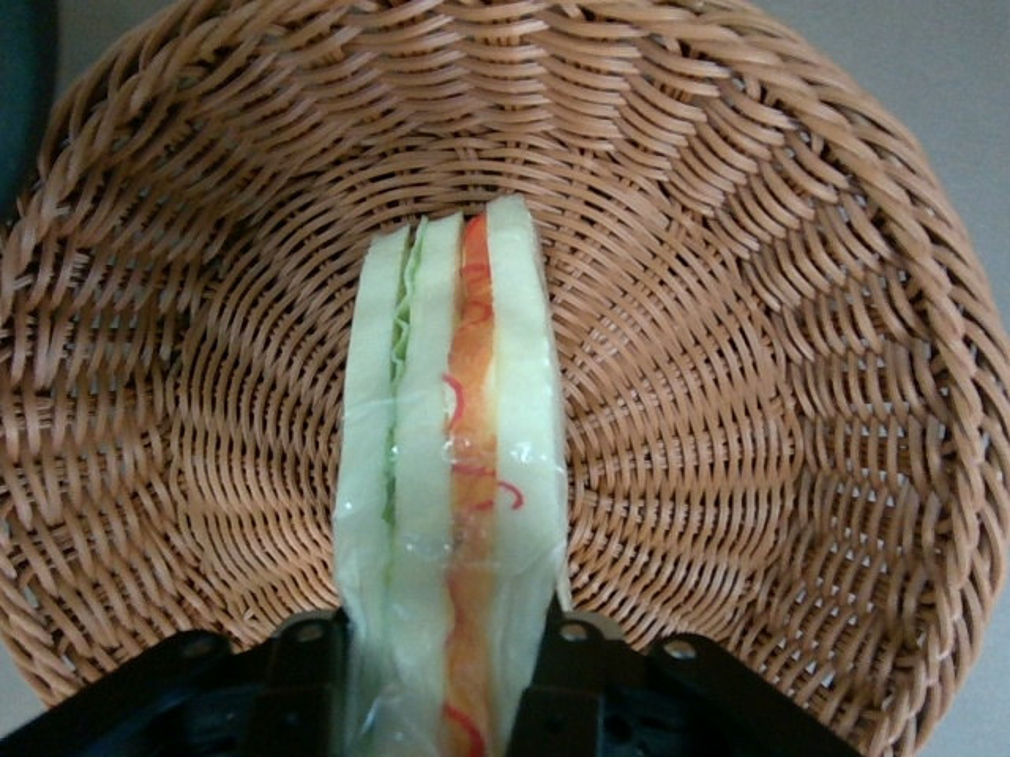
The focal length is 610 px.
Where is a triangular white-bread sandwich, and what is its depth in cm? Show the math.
Location: (450, 513)
Edge pixels: (337, 478), (565, 475)
Size in pixels = √((565 − 337)² + (478 − 475)²) = 228 px
Real size ≈ 5.0 cm
Distance = focal length × real size ÷ size in pixels = 610 × 5.0 ÷ 228 = 13.4 cm
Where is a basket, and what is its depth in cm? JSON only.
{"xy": [783, 339], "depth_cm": 19.0}
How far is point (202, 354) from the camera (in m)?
0.204
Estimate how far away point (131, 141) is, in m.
0.155
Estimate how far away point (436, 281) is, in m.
0.155
